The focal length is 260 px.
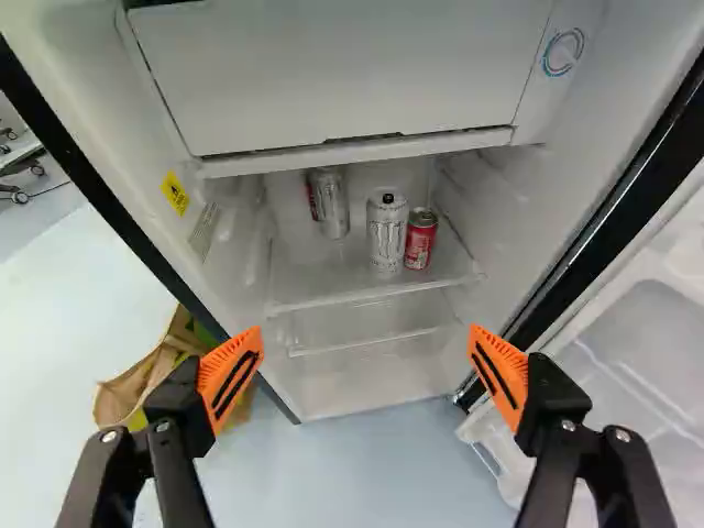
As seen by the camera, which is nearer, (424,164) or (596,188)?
(596,188)

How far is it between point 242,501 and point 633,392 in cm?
72.8

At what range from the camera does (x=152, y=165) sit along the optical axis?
0.202 metres

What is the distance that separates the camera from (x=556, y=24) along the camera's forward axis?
8.54 inches

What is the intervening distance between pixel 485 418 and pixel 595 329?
0.355 meters

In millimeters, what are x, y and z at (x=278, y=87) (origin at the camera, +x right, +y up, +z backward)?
(-70, 156, -215)

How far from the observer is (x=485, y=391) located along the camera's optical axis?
56.0 cm

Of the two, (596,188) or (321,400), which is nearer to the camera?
(596,188)

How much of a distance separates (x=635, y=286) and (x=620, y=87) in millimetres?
171

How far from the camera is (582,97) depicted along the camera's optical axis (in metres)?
0.249

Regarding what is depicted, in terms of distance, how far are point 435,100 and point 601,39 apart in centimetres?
15.1

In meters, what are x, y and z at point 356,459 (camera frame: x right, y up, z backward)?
(-0.016, -0.434, -0.618)

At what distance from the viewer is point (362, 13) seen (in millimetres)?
189

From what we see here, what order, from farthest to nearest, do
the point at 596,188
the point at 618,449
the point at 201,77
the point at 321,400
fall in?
the point at 321,400 > the point at 596,188 > the point at 201,77 > the point at 618,449

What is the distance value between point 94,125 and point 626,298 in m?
0.420

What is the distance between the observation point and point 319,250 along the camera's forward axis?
2.257 feet

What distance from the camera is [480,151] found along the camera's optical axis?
42.7 centimetres

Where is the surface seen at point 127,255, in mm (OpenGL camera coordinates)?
(-1015, 87, -1109)

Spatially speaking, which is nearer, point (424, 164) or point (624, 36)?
point (624, 36)

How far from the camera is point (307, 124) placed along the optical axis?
242 mm

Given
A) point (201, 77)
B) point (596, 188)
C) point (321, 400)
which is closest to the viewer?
point (201, 77)

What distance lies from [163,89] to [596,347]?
45.4cm

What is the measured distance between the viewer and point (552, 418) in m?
0.110
